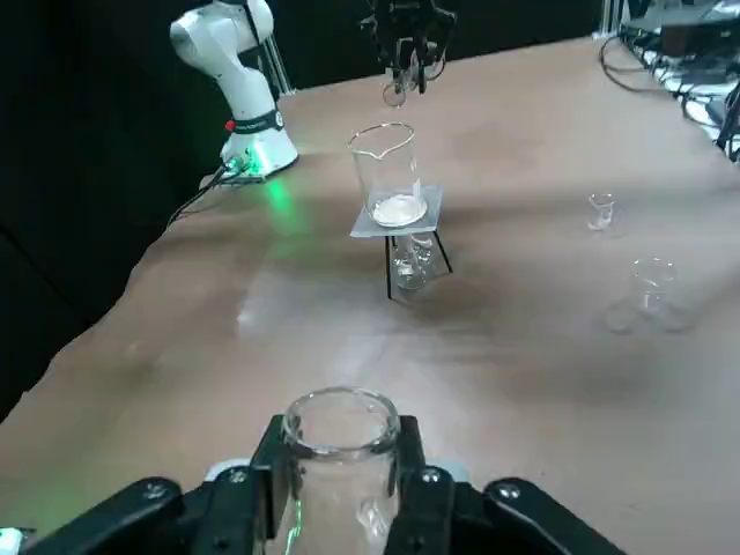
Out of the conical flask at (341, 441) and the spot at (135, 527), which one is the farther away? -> the conical flask at (341, 441)
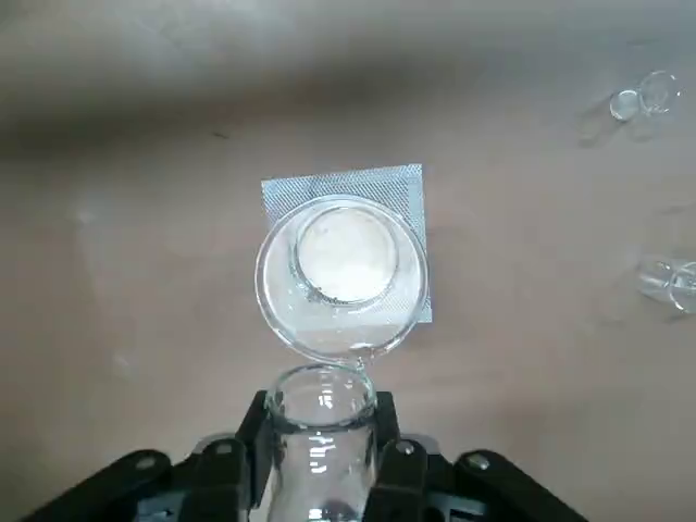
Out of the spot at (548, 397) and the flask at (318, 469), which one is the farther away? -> the spot at (548, 397)
